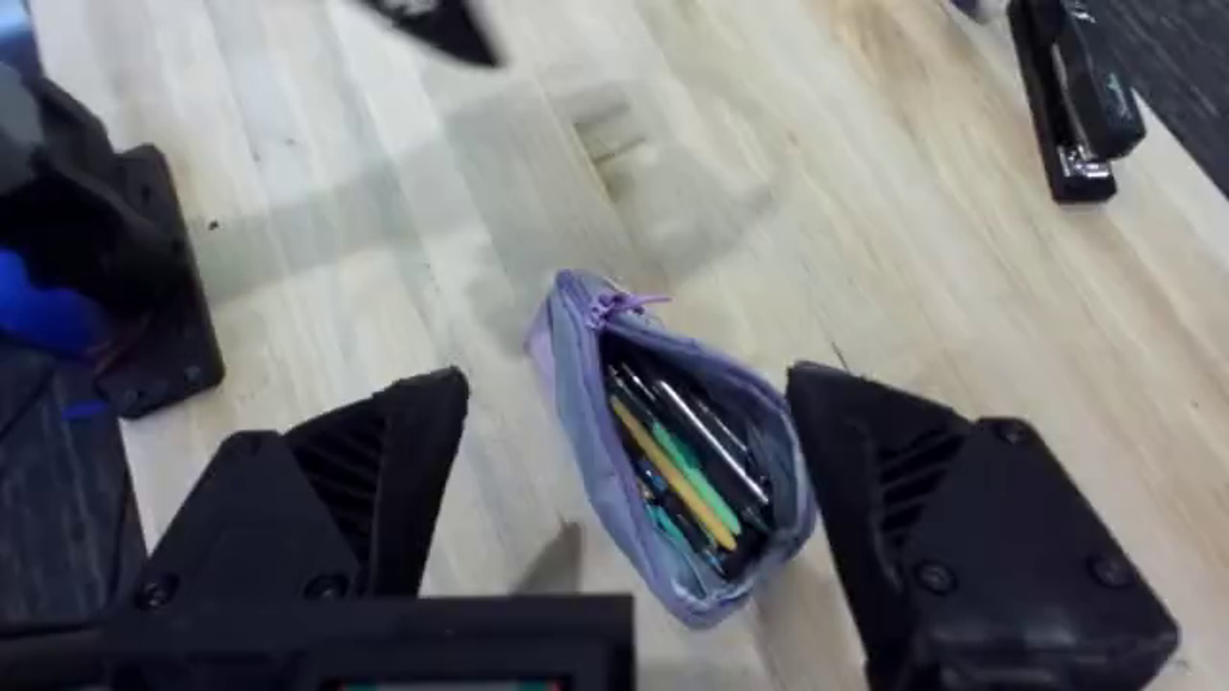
Please tell me how long the bag @ (600, 342) is. (in centimeters) Answer: Approximately 20.5 centimetres.
Does the bag @ (600, 342) surpass 14 centimetres in width? (Y/N) Answer: N.
Determine the distance from the bag @ (600, 342) to the pen @ (642, 438). (in centimeters) Answer: Approximately 6.8 centimetres.
Guess how far the bag @ (600, 342) is from the lens. (in centimeters) Answer: Approximately 38.5 centimetres.
Need depth of the pen @ (642, 438) from the camera. (in centimeters) Answer: Approximately 41.4 centimetres.
